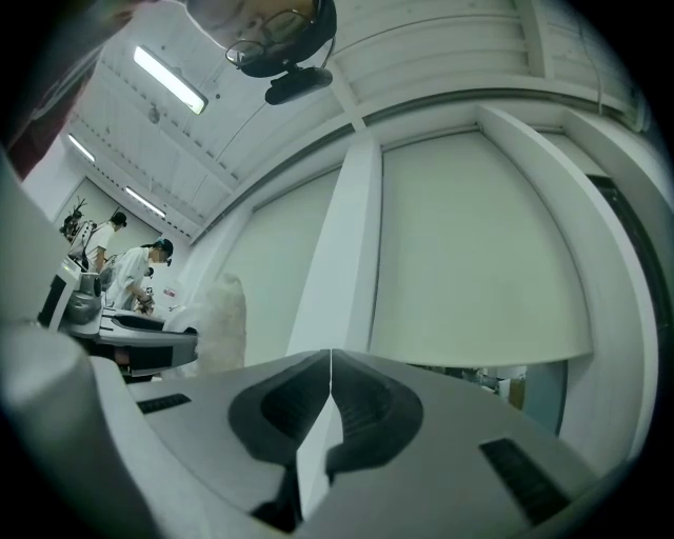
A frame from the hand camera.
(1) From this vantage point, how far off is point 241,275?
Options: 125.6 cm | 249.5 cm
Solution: 125.6 cm
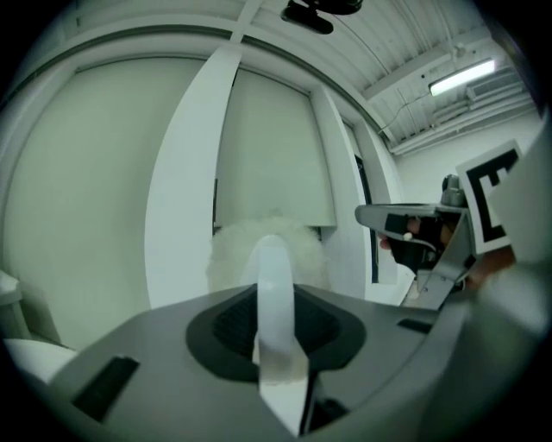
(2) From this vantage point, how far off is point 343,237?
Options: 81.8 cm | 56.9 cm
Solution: 81.8 cm
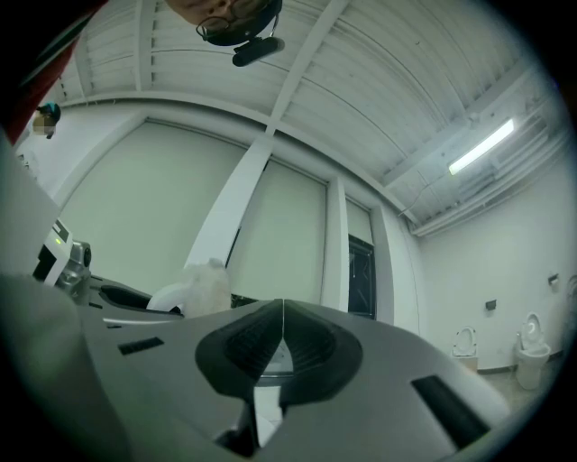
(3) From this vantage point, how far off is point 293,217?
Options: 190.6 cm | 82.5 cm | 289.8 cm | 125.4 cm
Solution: 125.4 cm
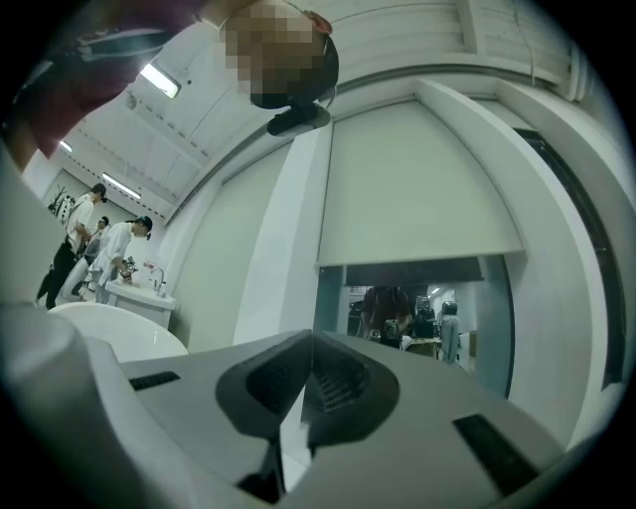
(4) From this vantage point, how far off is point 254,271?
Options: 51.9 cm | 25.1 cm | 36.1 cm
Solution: 51.9 cm
